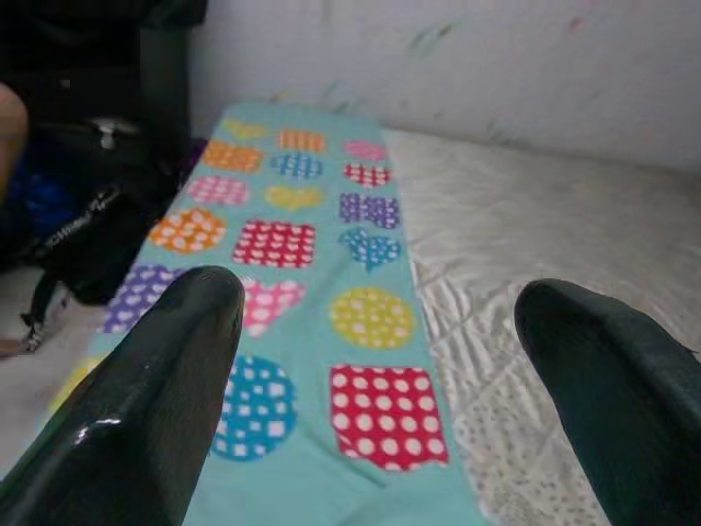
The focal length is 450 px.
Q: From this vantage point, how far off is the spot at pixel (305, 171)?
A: Approx. 106.7 cm.
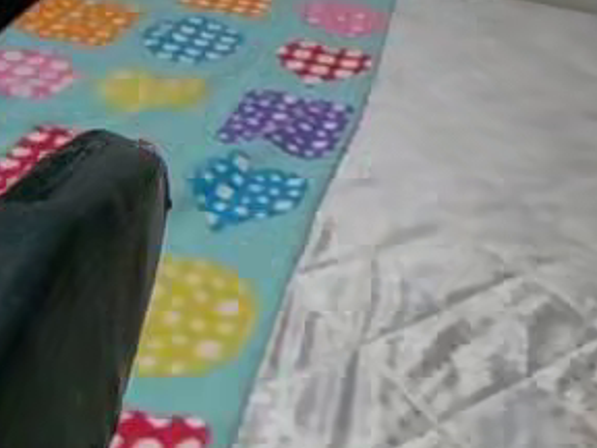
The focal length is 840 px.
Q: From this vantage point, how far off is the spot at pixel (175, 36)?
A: Approx. 112.4 cm.
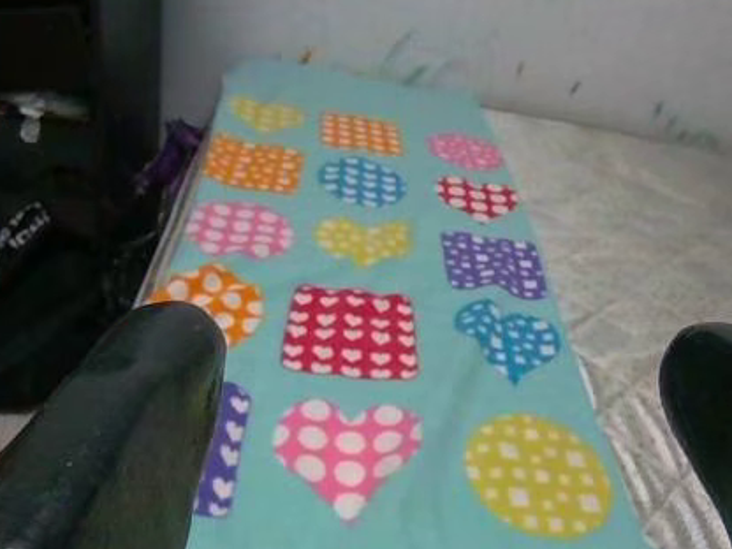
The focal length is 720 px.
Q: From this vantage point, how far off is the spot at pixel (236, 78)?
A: Approx. 123.6 cm.
